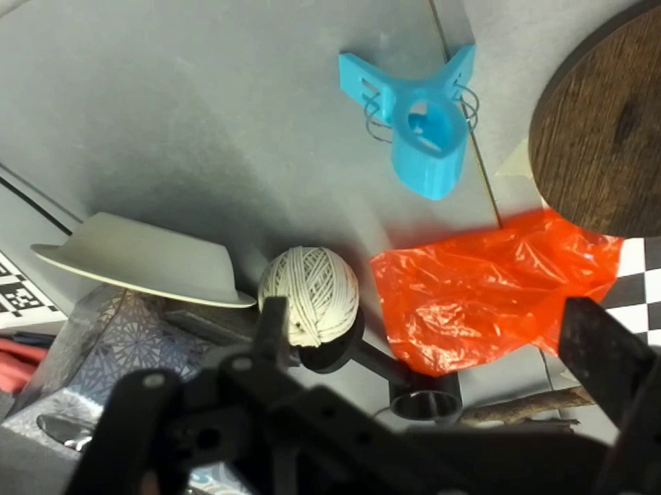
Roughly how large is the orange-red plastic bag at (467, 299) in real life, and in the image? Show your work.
Physical size ≈ 18.3 cm
Edge pixels: (383, 318), (617, 266)
Apparent size = √((617 - 383)² + (318 - 266)²) = 240 px
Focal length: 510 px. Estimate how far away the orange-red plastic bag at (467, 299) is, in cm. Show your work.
Distance = focal length · physical size / apparent size = 510 · 18.3 / 240 = 38.9 cm
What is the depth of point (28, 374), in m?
0.540
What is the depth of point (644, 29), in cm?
26.5
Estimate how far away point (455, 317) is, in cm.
41.6
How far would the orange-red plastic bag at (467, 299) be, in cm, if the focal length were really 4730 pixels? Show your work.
Distance = focal length · physical size / apparent size = 4730 · 18.3 / 240 = 360.7 cm
